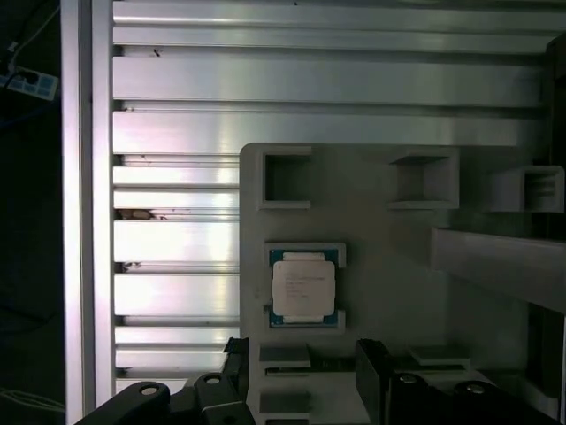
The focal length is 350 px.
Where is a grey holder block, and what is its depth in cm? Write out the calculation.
Position in the image: (427, 172)
Endpoints: (424, 149), (424, 209)
Span in pixels = 209 - 149 = 60 px
Real span: about 3.8 cm
Distance from the camera = focal length * real span / span in pixels = 350 * 3.8 / 60 = 22.2 cm
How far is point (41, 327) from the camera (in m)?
1.07
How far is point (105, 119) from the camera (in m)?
0.25
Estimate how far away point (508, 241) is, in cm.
17.3
